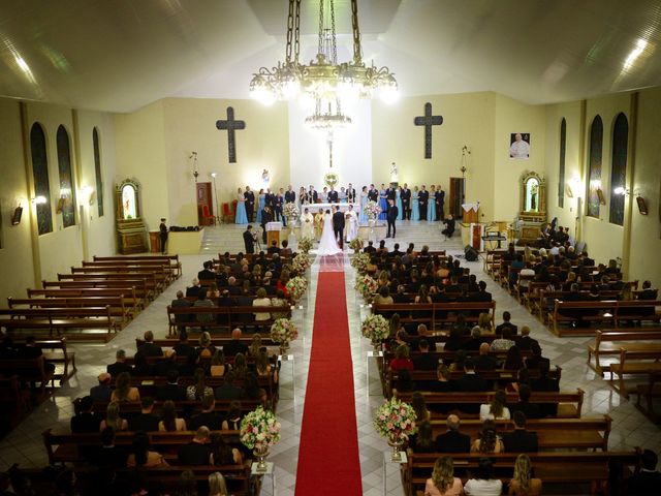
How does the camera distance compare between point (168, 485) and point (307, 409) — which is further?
point (307, 409)

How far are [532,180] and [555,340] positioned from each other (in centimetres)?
1418

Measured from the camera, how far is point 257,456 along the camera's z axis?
7.73 meters

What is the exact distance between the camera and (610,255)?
65.6 feet

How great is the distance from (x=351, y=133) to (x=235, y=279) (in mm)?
15009

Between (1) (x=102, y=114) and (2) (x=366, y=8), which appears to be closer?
(2) (x=366, y=8)

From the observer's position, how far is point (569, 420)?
845 centimetres

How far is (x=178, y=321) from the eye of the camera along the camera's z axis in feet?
46.8

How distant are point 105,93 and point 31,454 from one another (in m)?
13.5

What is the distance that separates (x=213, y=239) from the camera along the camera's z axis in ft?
87.9

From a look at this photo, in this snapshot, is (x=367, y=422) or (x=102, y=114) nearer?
(x=367, y=422)

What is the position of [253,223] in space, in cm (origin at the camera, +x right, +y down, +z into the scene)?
(-336, -106, 2870)

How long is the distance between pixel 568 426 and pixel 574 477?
104 centimetres

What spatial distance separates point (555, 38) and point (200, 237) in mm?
15854

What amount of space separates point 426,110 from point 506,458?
23.5 meters

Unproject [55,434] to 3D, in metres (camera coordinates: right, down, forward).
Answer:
(-3.47, 2.35, 8.28)

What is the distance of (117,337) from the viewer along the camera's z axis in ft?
49.5

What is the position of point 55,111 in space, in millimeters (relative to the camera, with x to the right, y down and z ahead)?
(-8601, -4277, 20516)

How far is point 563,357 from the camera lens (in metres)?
12.9

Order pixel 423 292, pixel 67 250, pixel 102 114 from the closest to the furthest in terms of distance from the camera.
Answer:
pixel 423 292 < pixel 67 250 < pixel 102 114

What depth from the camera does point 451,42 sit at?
2134 centimetres

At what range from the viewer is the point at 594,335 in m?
14.2

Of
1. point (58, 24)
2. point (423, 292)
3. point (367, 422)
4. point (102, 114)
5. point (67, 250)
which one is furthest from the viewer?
point (102, 114)
